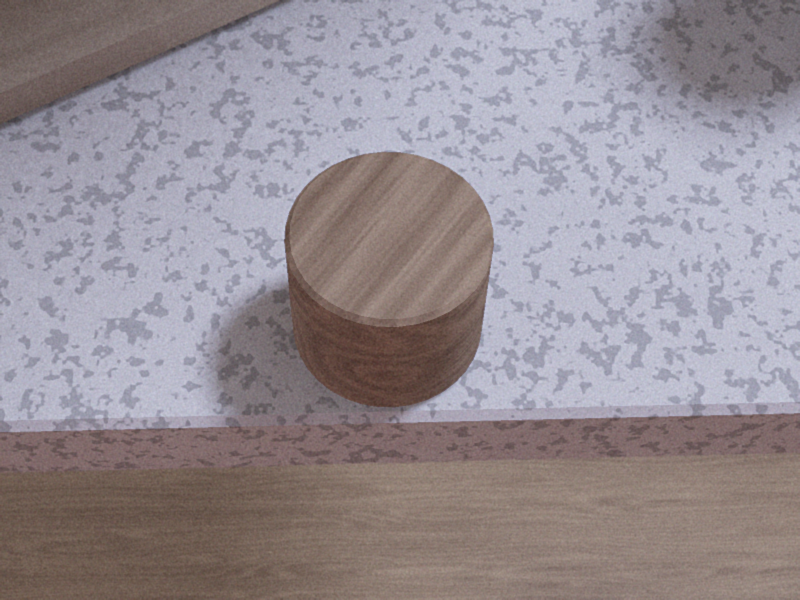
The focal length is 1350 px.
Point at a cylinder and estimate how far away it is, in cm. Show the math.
Position in the image: (388, 277)
Opposite edges: (389, 152), (389, 406)
Apparent size = 406 - 152 = 254 px
Actual size: about 5.8 cm
Depth = focal length * actual size / apparent size = 1350 * 5.8 / 254 = 30.8 cm
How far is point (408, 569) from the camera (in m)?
1.27
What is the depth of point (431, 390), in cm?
31.2
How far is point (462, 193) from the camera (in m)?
0.30
